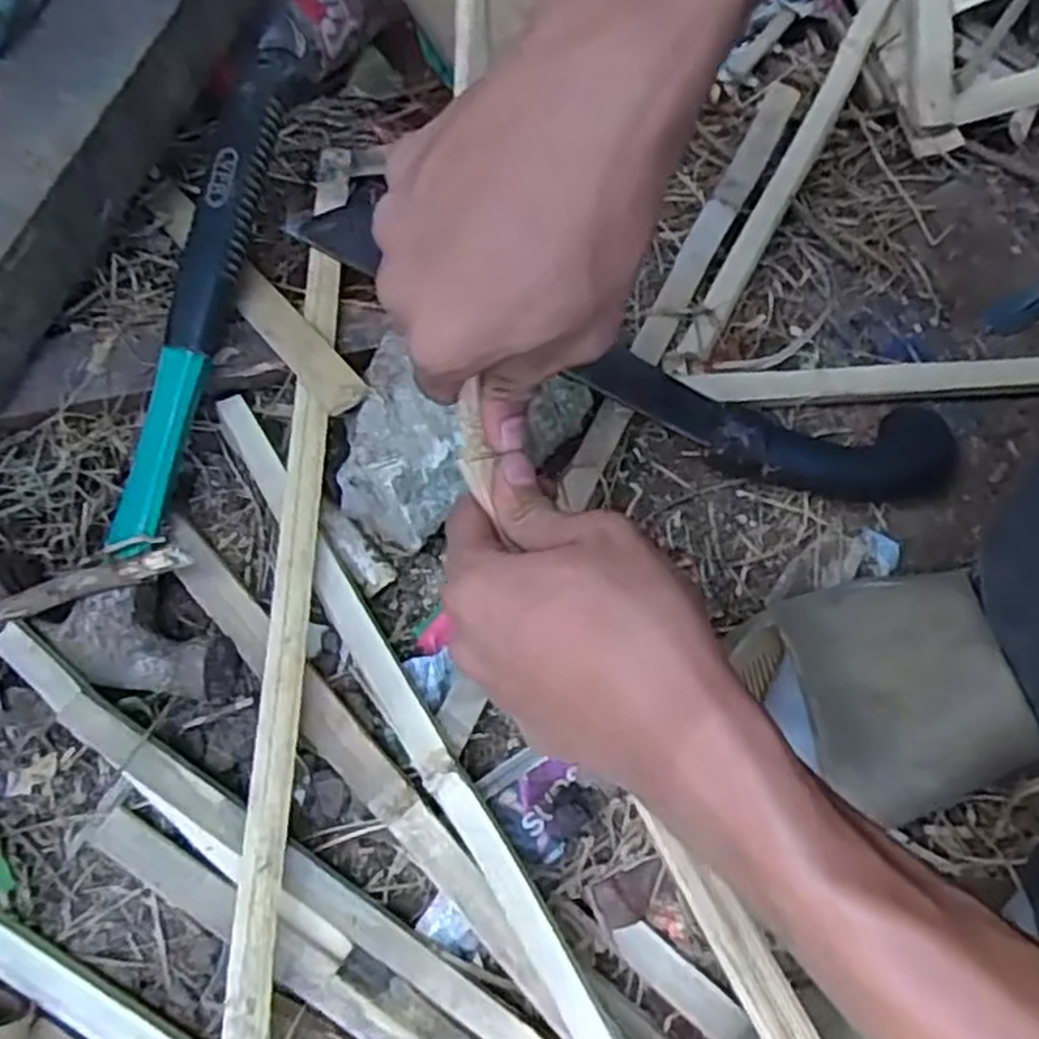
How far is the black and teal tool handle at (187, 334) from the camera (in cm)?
43.1
